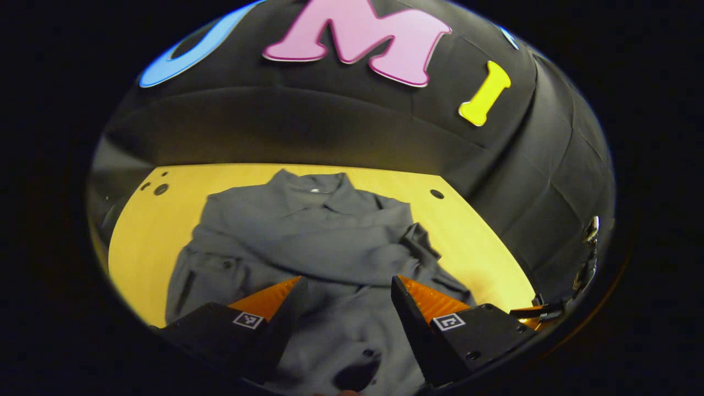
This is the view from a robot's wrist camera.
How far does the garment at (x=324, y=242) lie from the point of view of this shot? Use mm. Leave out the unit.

296

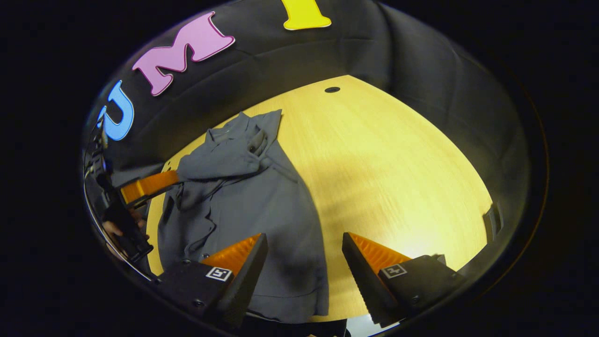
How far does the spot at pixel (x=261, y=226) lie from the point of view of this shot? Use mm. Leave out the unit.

226

